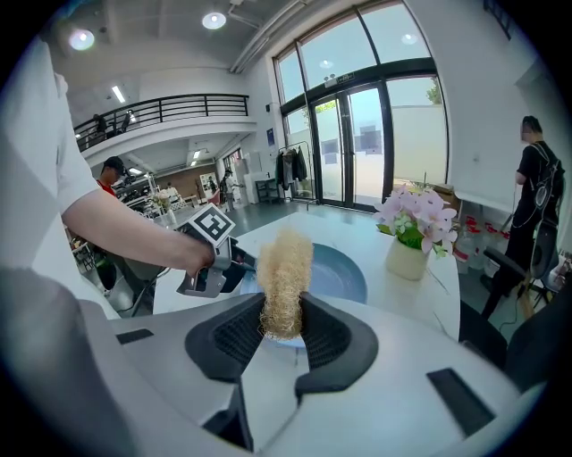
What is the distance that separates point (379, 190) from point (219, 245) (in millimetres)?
2770

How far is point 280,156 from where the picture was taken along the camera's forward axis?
3103 millimetres

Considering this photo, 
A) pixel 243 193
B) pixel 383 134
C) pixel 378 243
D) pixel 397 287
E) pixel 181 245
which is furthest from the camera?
pixel 243 193

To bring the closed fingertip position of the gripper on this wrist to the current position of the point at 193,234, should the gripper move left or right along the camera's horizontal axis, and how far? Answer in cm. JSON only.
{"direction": "left", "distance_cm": 14.5}

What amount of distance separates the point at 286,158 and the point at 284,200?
1.254 meters

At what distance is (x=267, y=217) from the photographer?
9.833 ft

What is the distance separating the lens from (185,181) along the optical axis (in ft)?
16.633

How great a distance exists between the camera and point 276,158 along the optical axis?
10.416 ft

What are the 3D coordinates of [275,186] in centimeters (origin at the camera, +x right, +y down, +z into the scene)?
(-22.3, -117.5, 386.6)

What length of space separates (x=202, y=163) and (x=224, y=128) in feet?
9.356

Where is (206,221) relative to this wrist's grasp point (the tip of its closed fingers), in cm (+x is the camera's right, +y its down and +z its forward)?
(-12.7, -6.0, 11.0)

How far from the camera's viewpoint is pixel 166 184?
15.252ft

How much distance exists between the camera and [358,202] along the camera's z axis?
2.549 meters

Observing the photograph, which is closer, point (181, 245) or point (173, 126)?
point (181, 245)

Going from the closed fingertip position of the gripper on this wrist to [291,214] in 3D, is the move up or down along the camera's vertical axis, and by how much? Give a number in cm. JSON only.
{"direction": "up", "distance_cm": 11.4}

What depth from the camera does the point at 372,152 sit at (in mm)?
1974

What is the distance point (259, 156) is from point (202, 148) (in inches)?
97.14

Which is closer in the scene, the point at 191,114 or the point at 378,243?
the point at 378,243

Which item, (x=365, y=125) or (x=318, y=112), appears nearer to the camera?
(x=365, y=125)

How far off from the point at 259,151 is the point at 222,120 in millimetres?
1431

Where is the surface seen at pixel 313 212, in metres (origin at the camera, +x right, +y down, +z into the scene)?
(0.645, -0.284, 2.860)

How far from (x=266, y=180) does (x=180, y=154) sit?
12.571 feet

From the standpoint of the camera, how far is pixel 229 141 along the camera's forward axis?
15.339 feet

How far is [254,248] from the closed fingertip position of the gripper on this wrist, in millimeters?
374

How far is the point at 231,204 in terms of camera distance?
4417mm

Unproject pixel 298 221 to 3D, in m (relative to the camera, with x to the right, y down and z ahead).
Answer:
(0.069, -0.020, 0.626)

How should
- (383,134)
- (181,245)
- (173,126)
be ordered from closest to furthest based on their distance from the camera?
(181,245) < (383,134) < (173,126)
